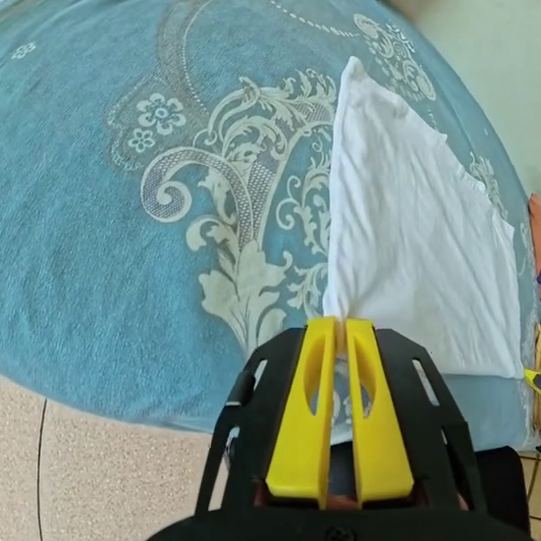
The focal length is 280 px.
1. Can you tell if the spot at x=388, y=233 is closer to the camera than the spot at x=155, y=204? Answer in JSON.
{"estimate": false}
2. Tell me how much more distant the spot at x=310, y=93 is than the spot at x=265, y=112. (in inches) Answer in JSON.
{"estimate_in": 2.0}
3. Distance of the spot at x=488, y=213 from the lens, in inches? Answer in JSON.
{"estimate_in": 24.0}
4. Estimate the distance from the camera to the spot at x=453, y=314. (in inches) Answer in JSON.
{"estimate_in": 15.7}
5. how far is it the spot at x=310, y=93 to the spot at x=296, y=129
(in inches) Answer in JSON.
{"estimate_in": 3.6}
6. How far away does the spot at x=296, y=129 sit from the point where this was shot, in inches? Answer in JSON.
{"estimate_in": 13.3}
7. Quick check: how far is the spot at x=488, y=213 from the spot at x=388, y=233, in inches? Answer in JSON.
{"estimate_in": 20.6}
